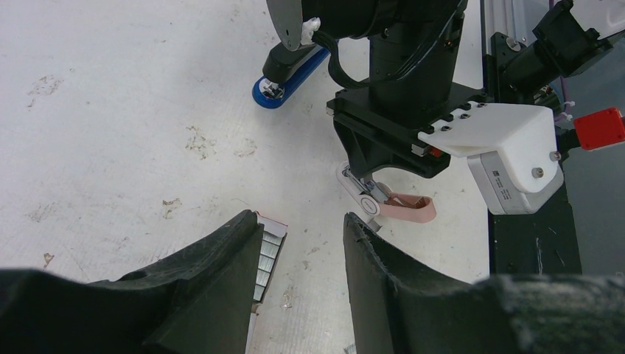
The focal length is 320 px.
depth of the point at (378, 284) 6.9 cm.
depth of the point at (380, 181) 36.3 cm.
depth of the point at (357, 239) 10.5 cm.
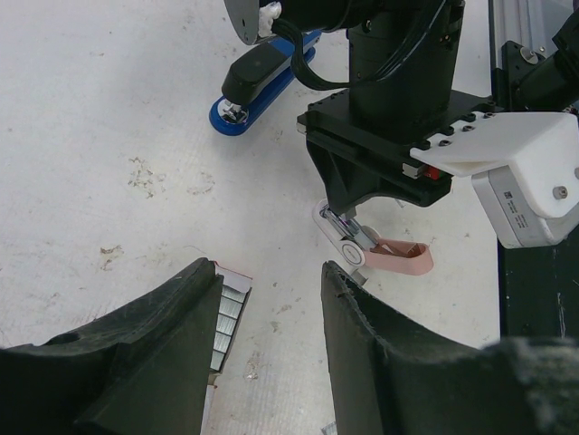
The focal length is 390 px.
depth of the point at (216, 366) 27.4 cm.
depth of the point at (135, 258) 29.1 cm.
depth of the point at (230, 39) 40.0 cm.
